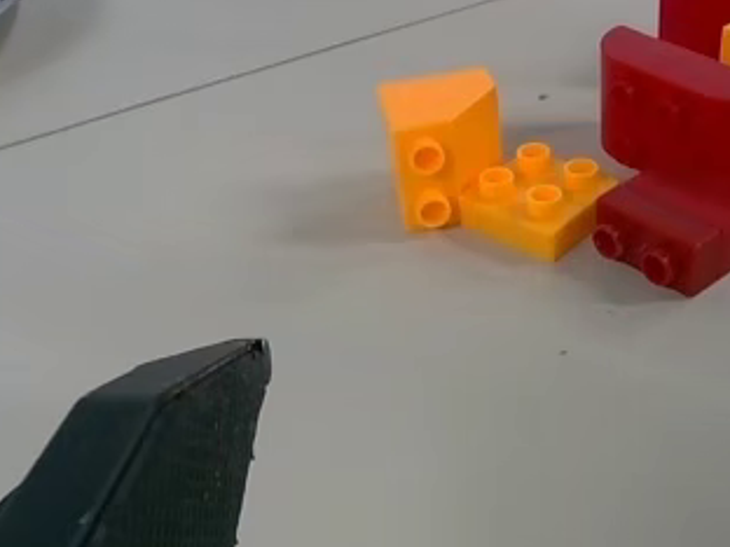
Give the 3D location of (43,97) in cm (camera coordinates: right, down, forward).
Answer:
(-11.9, -6.6, 37.3)

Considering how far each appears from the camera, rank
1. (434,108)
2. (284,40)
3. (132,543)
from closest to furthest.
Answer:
(132,543)
(434,108)
(284,40)

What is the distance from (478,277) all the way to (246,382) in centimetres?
14.1

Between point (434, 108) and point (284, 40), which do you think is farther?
point (284, 40)

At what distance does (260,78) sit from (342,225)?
0.111m

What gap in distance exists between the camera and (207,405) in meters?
0.087

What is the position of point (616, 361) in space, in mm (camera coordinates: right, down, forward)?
(56, 20, 201)

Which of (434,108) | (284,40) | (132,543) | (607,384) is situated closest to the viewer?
(132,543)

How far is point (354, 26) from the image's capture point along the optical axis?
381mm

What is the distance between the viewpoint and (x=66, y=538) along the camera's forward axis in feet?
0.213

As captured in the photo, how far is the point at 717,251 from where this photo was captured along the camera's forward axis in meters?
0.210

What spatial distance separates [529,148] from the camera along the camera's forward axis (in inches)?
9.82

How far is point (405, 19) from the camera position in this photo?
1.246 ft

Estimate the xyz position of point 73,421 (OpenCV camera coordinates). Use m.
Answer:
(-0.023, 0.012, 0.078)

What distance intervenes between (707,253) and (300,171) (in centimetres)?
13.2

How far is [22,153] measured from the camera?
0.336 meters

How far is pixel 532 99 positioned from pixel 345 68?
7.8 centimetres

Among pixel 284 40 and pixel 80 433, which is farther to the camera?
pixel 284 40

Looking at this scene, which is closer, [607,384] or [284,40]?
[607,384]

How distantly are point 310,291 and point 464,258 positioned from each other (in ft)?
0.133

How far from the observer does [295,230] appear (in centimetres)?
26.5

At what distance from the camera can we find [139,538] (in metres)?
0.070
